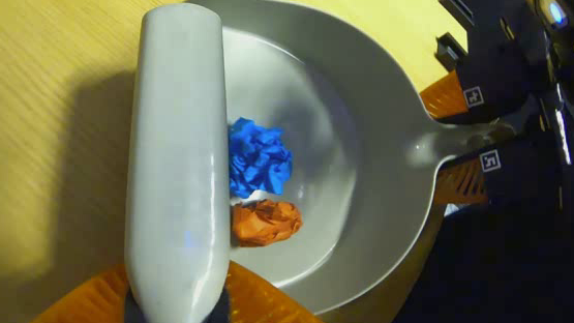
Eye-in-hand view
[request] For this image, determine the depth of the small broom at [176, 148].
[reply] Around 11.0 centimeters
[request] Please report the distance between the lens and the spot at pixel [190, 253].
[reply] Around 10.2 centimeters
[request] What is the distance between the camera and the spot at pixel [151, 150]?
[reply] Around 10.8 centimeters
[request] Tell me if the spot at pixel [147, 118] is nearer to the camera than 6 centimeters.
[reply] No
[request] Depth reading at the spot at pixel [188, 247]?
[reply] Around 10.3 centimeters
[request] Tell me the distance between the spot at pixel [74, 322] and the small broom at [176, 148].
[reply] Around 7.8 centimeters
[request] How far from the camera would you say the spot at pixel [74, 322] is?
[reply] Around 8.0 centimeters
[request] The spot at pixel [124, 122] or the spot at pixel [318, 81], which one's closer?
[reply] The spot at pixel [124, 122]
